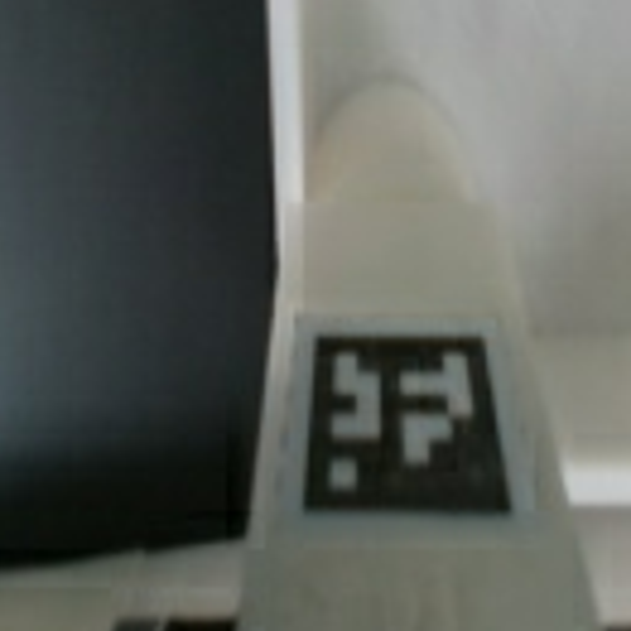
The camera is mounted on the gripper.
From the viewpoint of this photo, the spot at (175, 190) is 0.149 metres away.
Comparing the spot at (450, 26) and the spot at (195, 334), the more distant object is the spot at (195, 334).
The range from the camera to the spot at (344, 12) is 0.136 metres.
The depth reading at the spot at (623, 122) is 0.138 metres.
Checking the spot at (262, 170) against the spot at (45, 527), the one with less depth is the spot at (262, 170).
